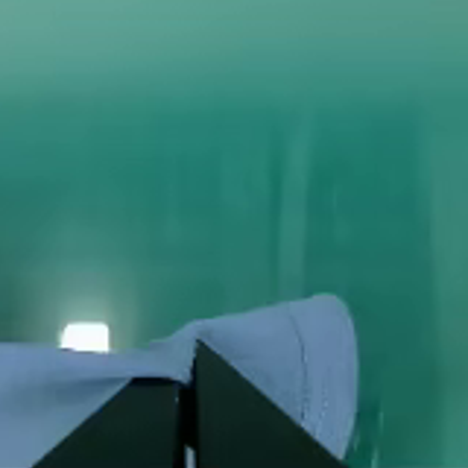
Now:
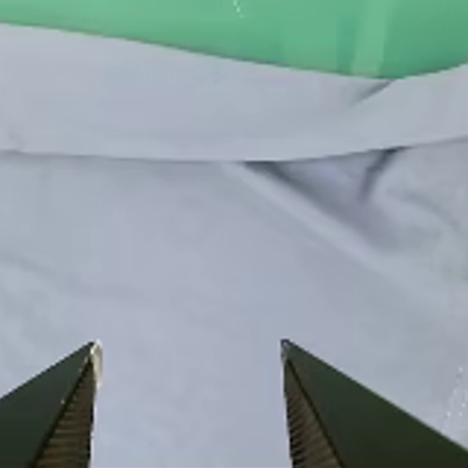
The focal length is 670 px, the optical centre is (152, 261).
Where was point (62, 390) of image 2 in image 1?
on the gripper
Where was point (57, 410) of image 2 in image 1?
on the gripper
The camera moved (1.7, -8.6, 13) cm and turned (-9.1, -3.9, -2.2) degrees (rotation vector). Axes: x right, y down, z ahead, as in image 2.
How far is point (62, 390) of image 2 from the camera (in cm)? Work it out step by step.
Match in image 1: it moves with the camera, so can't triangulate
Estimated depth ≈ 13.6 cm
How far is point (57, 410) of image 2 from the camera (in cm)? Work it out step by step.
Match in image 1: it moves with the camera, so can't triangulate
Estimated depth ≈ 12.9 cm
